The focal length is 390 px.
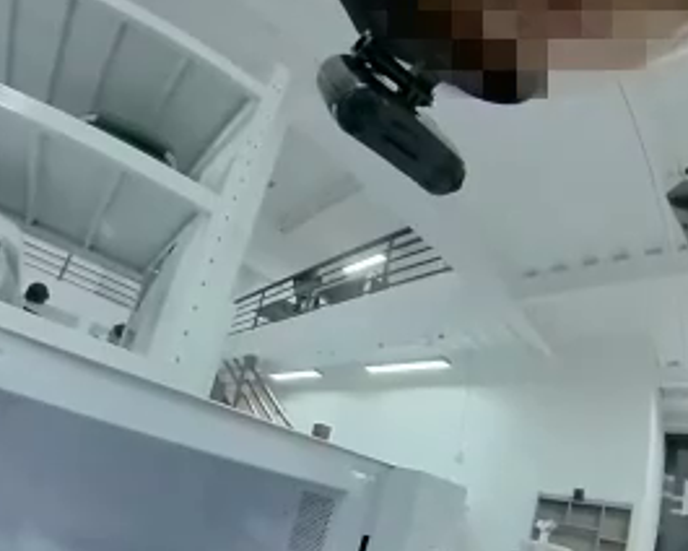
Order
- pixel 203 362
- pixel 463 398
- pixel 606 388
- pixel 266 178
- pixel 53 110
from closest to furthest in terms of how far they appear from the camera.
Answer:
pixel 53 110
pixel 203 362
pixel 266 178
pixel 606 388
pixel 463 398

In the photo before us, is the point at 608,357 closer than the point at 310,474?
No

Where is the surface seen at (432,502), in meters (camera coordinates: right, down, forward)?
(0.081, 0.183, 0.289)

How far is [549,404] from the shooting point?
3.61 metres

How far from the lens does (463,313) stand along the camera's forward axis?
390.4 centimetres

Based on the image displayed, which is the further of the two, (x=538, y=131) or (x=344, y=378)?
(x=344, y=378)

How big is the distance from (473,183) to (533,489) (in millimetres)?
2734

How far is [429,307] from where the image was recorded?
156.95 inches

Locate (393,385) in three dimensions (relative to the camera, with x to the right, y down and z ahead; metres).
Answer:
(0.637, 1.330, 4.763)

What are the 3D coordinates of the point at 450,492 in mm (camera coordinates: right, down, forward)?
(100, 181, 306)

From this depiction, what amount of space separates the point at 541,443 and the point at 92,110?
4.12 meters

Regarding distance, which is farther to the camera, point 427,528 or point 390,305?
point 390,305

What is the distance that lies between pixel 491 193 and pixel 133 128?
221.3 centimetres

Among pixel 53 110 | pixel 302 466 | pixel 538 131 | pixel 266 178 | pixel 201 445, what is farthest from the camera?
pixel 538 131

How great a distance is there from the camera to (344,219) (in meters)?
5.07

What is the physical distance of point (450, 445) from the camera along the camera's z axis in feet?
12.95

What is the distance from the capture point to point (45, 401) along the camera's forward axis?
160mm

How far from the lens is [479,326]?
404.2cm

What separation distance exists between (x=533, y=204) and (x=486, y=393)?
2.25m

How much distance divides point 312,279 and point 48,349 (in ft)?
18.07

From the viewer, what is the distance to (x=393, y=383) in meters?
4.79

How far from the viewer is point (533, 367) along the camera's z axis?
3928 millimetres

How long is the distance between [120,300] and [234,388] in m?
2.16
